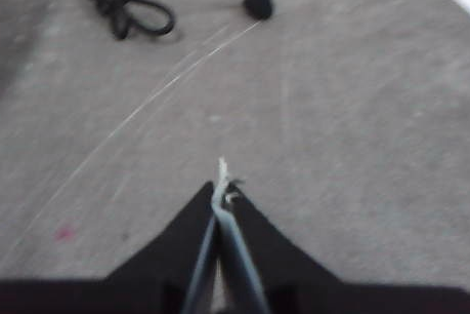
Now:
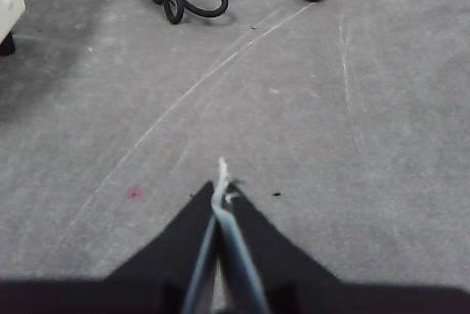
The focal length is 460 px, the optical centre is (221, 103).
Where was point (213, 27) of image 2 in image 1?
[159, 44]
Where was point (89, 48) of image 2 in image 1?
[28, 66]
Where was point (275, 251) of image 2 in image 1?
on the gripper
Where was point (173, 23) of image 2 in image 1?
[118, 38]
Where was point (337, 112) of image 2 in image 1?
[274, 142]
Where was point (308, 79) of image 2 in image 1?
[249, 106]
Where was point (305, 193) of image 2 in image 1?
hidden
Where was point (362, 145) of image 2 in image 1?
[295, 179]
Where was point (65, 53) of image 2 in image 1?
[2, 71]
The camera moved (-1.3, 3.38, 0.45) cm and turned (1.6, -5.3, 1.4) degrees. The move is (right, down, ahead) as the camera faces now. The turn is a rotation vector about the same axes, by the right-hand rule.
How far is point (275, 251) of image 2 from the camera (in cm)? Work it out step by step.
Match in image 1: it moves with the camera, so can't triangulate
Depth by eye ≈ 8.7 cm
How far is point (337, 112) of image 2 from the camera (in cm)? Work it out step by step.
Match in image 1: (274, 142)
Lens distortion: small
Without the rotation = (274, 142) rotated by (-1.6, 5.3, -1.4) degrees = (319, 154)
Shift in y = 154 − 112 = 42 px
Pixels from centre = 154 − 103 = 51 px
Depth = (focal length × move down − pixels from centre × move ahead) ÷ shift = (460 × 3.38 − 51 × 0.45) ÷ 42 = (1554.8 − 22.95) ÷ 42 = 1531.85 ÷ 42 = 36.5 cm
